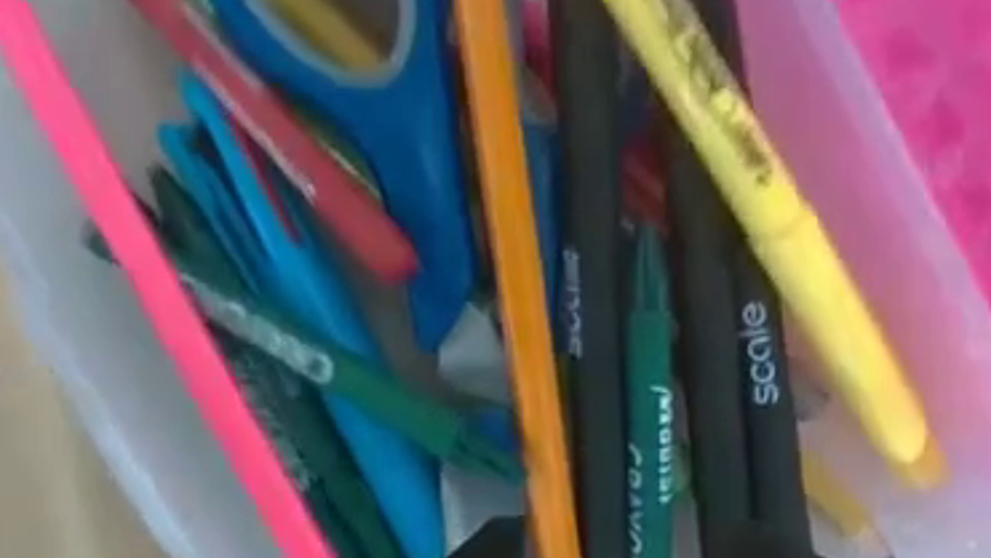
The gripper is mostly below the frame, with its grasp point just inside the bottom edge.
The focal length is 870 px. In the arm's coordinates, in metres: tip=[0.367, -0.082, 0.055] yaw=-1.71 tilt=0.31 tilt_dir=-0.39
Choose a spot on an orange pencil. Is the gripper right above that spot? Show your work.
Orange pencil: at (519, 372)
Going straight down, the gripper lands at: (583, 495)
Offset right in the picture ~ -0.011 m
Offset up in the picture ~ 0.022 m
Picture right, in the arm's axes = (cos(yaw), sin(yaw)) = (cos(-1.71), sin(-1.71)) = (-0.139, -0.990)
Picture up, in the arm's axes = (-sin(yaw), cos(yaw)) = (0.990, -0.139)
Move = offset right * picture right + offset up * picture up = -0.011 * (-0.139, -0.990) + 0.022 * (0.990, -0.139) = (0.023, 0.008) m
New position = tip + move = (0.367, -0.082) + (0.023, 0.008) = (0.390, -0.074) m
Length of the move = sqrt(0.023**2 + 0.008**2) = 0.024 m
Lined up (within 0.02 m)? 0.024 >= 0.02, so no
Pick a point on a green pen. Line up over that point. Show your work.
Green pen: at (647, 463)
Going straight down, the gripper lands at: (583, 495)
Offset right in the picture ~ 0.011 m
Offset up in the picture ~ 0.006 m
Picture right, in the arm's axes = (cos(yaw), sin(yaw)) = (cos(-1.71), sin(-1.71)) = (-0.139, -0.990)
Picture up, in the arm's axes = (-sin(yaw), cos(yaw)) = (0.990, -0.139)
Move = offset right * picture right + offset up * picture up = 0.011 * (-0.139, -0.990) + 0.006 * (0.990, -0.139) = (0.004, -0.012) m
New position = tip + move = (0.367, -0.082) + (0.004, -0.012) = (0.371, -0.094) m
Length of the move = sqrt(0.004**2 + (-0.012)**2) = 0.013 m
Lined up before the move (within 0.02 m)? 0.013 < 0.02, so yes
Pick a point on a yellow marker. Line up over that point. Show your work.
Yellow marker: at (741, 185)
Going straight down, the gripper lands at: (583, 495)
Offset right in the picture ~ 0.023 m
Offset up in the picture ~ 0.052 m
Picture right, in the arm's axes = (cos(yaw), sin(yaw)) = (cos(-1.71), sin(-1.71)) = (-0.139, -0.990)
Picture up, in the arm's axes = (-sin(yaw), cos(yaw)) = (0.990, -0.139)
Move = offset right * picture right + offset up * picture up = 0.023 * (-0.139, -0.990) + 0.052 * (0.990, -0.139) = (0.048, -0.030) m
New position = tip + move = (0.367, -0.082) + (0.048, -0.030) = (0.415, -0.112) m
Length of the move = sqrt(0.048**2 + (-0.030)**2) = 0.057 m
Lined up before the move (within 0.02 m)? 0.057 >= 0.02, so no
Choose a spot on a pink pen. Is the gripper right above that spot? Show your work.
Pink pen: at (153, 295)
Going straight down, the gripper lands at: (583, 495)
Offset right in the picture ~ -0.072 m
Offset up in the picture ~ 0.035 m
Picture right, in the arm's axes = (cos(yaw), sin(yaw)) = (cos(-1.71), sin(-1.71)) = (-0.139, -0.990)
Picture up, in the arm's axes = (-sin(yaw), cos(yaw)) = (0.990, -0.139)
Move = offset right * picture right + offset up * picture up = -0.072 * (-0.139, -0.990) + 0.035 * (0.990, -0.139) = (0.045, 0.066) m
New position = tip + move = (0.367, -0.082) + (0.045, 0.066) = (0.412, -0.016) m
Length of the move = sqrt(0.045**2 + 0.066**2) = 0.080 m
Lined up (within 0.02 m)? 0.080 >= 0.02, so no
